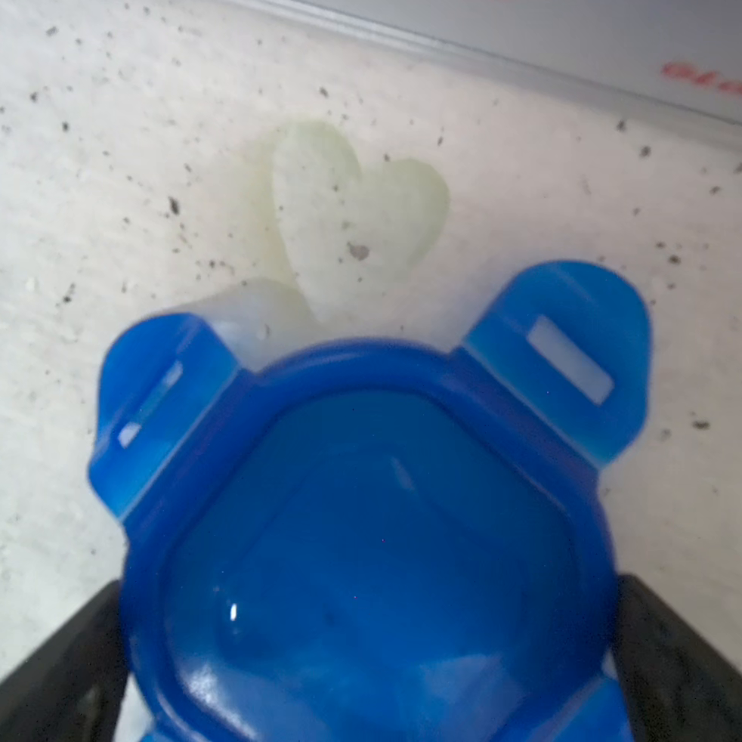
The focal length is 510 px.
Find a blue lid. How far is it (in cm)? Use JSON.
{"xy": [369, 585], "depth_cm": 8.7}
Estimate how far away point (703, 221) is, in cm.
9.8
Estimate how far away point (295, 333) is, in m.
0.102
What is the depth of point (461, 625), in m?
0.086
